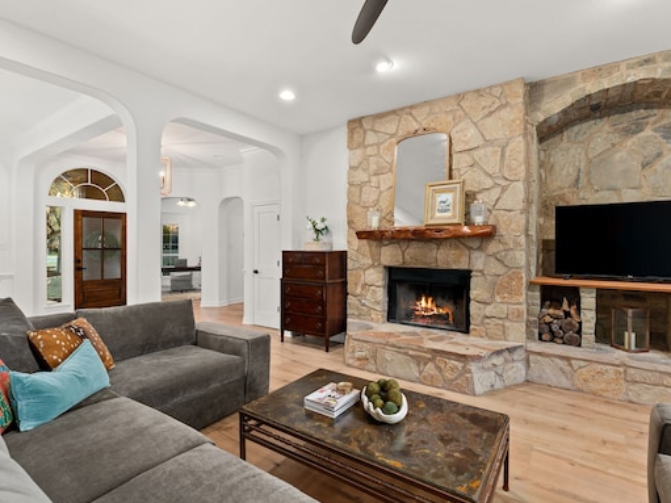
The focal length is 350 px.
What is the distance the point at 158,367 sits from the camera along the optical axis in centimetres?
241

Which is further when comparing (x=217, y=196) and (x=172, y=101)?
(x=217, y=196)

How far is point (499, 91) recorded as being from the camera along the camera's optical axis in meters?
3.16

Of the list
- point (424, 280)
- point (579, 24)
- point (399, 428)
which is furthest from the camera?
point (424, 280)

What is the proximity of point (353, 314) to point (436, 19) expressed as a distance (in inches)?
120

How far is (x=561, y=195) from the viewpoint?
134 inches

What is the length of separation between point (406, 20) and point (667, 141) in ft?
8.65

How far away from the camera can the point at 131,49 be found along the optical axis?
110 inches

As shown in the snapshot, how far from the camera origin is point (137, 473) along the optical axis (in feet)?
4.26

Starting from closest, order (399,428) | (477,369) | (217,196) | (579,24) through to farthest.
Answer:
1. (399,428)
2. (579,24)
3. (477,369)
4. (217,196)

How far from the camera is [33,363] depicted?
2057 millimetres

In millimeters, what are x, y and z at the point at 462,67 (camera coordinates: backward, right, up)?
(-2911, 1103, 1578)

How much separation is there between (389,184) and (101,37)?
2.76 meters

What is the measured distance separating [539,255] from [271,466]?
3.09m

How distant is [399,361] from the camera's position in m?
3.33

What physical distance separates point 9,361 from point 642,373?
4162mm

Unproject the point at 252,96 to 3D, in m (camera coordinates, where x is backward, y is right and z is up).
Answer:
(-3.61, -0.82, 1.58)

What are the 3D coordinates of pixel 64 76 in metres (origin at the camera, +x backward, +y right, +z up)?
(-2.75, -1.99, 1.30)

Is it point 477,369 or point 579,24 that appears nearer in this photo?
point 579,24

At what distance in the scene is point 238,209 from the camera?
7.77 meters

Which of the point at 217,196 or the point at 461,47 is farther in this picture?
the point at 217,196

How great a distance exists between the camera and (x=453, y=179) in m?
3.49

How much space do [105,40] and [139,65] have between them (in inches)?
13.7
